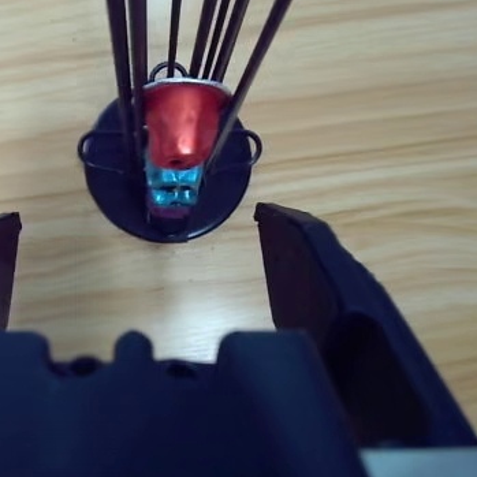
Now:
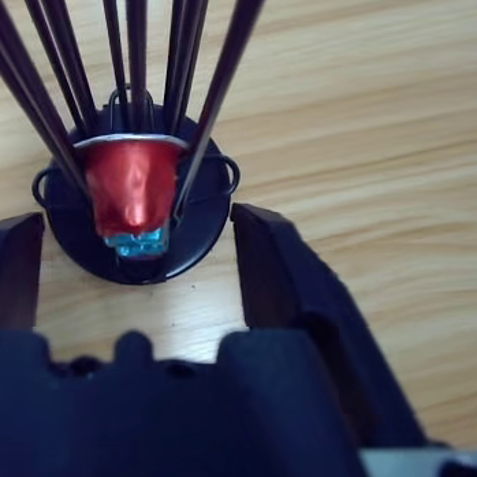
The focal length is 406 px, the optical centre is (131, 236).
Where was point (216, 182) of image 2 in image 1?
[239, 155]
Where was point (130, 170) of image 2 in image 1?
[185, 108]
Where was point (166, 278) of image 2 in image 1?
[187, 238]
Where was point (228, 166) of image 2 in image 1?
[251, 139]
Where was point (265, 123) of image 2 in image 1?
[287, 107]
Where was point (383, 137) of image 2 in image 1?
[393, 127]
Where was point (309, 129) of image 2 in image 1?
[327, 115]
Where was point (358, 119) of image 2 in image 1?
[372, 109]
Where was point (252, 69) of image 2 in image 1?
[278, 58]
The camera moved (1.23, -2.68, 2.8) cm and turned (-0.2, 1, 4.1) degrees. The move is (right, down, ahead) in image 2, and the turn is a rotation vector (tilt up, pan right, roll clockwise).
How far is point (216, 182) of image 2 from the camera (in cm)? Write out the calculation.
Match in image 1: (239, 155)
Lens distortion: small
With the camera's turn undone = (239, 155) rotated by (0.2, -1, -4.1) degrees = (225, 147)
Disparity in y = 147 - 182 = -35 px
Pixels from centre = 147 - 236 = -89 px
Depth = (focal length * move down - pixels from centre * move ahead) / disparity = (406 * (-2.68) - (-89) * 2.8) / (-35) = (-1088.08 - (-249.2)) / (-35) = -838.88 / (-35) = 24.0 cm
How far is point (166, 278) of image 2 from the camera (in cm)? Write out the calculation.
Match in image 1: (187, 238)
Lens distortion: small
With the camera's turn undone = (187, 238) rotated by (0.2, -1, -4.1) degrees = (180, 233)
Disparity in y = 233 - 278 = -45 px
Pixels from centre = 233 - 236 = -3 px
Depth = (focal length * move down - pixels from centre * move ahead) / disparity = (406 * (-2.68) - (-3) * 2.8) / (-45) = (-1088.08 - (-8.4)) / (-45) = -1079.68 / (-45) = 24.0 cm
